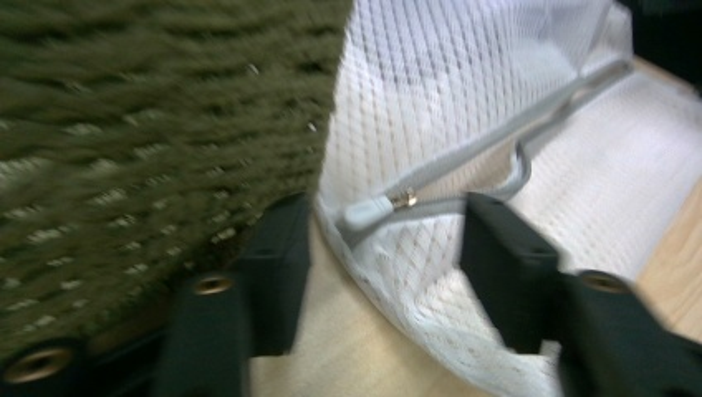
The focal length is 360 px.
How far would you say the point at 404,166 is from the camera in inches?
7.02

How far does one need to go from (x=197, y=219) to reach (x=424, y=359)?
0.090 m

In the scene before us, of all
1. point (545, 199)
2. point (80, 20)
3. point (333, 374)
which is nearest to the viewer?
point (80, 20)

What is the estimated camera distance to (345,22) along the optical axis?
3.61 inches

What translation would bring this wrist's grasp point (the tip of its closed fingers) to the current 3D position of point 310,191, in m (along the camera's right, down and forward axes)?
(-0.024, -0.009, 0.014)

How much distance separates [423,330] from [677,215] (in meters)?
0.189

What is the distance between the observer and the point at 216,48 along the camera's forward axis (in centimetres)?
7.7

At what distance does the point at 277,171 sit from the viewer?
0.120 m

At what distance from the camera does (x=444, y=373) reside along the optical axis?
4.58 inches

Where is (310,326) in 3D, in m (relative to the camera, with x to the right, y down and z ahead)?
(-0.014, 0.045, 0.126)

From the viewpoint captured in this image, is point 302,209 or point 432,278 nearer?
point 302,209

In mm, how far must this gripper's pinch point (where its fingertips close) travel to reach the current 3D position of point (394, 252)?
29

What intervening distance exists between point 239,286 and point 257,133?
5.1 cm

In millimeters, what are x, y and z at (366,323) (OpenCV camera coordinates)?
(6, 46, 131)

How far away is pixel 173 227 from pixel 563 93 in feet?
0.930

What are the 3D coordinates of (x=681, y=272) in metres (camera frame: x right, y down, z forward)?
(0.166, 0.037, 0.178)

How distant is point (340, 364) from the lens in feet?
0.394

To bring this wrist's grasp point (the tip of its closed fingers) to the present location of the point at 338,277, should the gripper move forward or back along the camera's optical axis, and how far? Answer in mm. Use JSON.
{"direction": "forward", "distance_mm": 27}

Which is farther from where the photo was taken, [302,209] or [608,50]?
[608,50]

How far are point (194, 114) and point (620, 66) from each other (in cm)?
40.0

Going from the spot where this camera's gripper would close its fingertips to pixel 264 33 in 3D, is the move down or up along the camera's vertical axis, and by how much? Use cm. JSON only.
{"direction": "up", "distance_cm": 4.4}

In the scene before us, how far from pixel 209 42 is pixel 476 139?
6.58 inches

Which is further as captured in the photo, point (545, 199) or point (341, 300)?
point (545, 199)

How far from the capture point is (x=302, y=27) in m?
0.085

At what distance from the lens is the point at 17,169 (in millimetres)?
66

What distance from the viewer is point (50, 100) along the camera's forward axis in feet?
0.204

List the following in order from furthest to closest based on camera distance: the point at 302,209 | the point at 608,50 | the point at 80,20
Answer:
the point at 608,50, the point at 302,209, the point at 80,20
